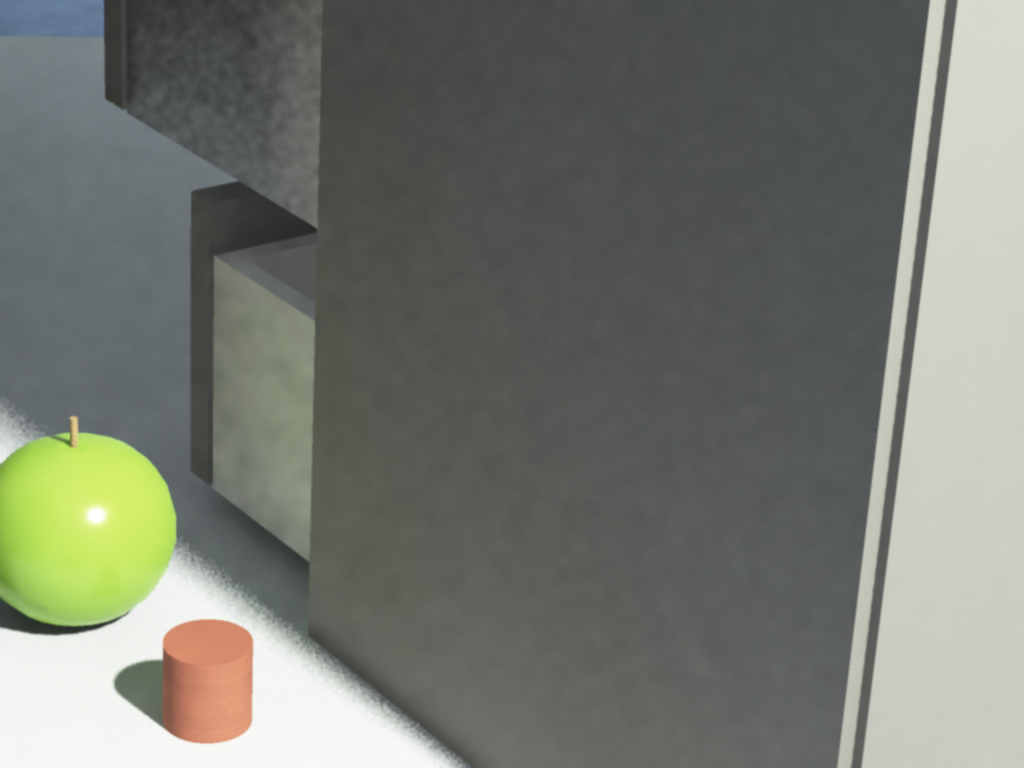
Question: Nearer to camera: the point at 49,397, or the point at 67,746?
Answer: point at 67,746

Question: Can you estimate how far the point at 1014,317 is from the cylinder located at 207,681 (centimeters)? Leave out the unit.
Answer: 29.0

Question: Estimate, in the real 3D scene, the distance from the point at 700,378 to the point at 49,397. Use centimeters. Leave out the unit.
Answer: 41.3

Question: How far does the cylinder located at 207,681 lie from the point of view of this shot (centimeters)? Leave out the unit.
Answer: 83.0

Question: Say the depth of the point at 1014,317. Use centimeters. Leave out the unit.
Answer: 66.3

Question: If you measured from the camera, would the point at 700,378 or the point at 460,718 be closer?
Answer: point at 700,378

